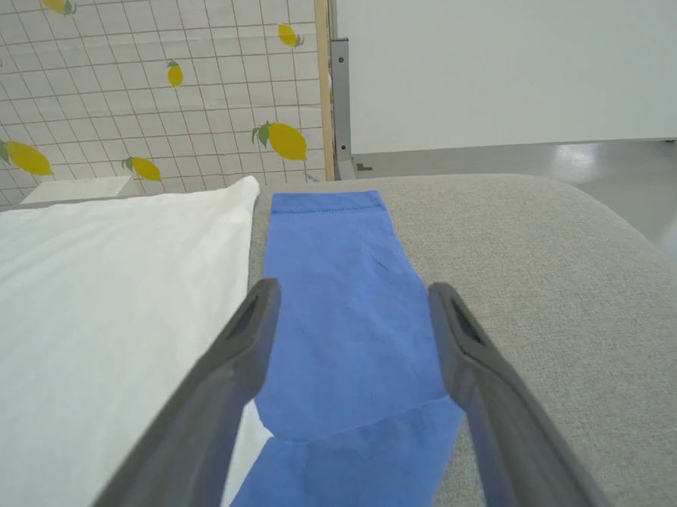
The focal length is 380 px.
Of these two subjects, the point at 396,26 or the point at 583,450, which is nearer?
the point at 583,450

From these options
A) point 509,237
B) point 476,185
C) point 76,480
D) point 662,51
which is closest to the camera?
point 76,480

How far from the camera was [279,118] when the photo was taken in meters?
0.82

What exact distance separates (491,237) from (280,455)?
0.23 m

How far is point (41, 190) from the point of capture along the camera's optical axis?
2.810ft

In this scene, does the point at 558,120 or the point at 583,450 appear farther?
the point at 558,120

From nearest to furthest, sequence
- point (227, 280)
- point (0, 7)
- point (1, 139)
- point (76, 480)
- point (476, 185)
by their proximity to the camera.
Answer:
1. point (76, 480)
2. point (227, 280)
3. point (476, 185)
4. point (0, 7)
5. point (1, 139)

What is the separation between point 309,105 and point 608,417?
2.518 ft

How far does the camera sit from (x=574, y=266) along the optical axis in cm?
28.7

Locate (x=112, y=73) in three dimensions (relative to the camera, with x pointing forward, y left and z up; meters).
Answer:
(0.745, 0.455, 0.363)

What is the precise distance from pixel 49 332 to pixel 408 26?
944mm

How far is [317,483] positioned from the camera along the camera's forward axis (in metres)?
0.16

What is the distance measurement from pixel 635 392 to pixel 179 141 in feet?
2.93

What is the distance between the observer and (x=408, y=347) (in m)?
0.22

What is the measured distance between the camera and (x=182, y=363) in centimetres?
21.1

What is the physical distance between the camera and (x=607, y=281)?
0.28 meters

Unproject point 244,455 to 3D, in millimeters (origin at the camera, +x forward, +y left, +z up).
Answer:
(174, 44, -95)

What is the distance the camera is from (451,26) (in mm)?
889

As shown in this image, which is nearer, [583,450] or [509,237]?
[583,450]

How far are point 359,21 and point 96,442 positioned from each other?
0.95 m

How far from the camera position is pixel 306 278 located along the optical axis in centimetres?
26.5

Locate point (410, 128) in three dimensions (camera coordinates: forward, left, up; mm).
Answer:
(1048, -203, 349)

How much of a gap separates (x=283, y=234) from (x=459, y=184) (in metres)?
0.20
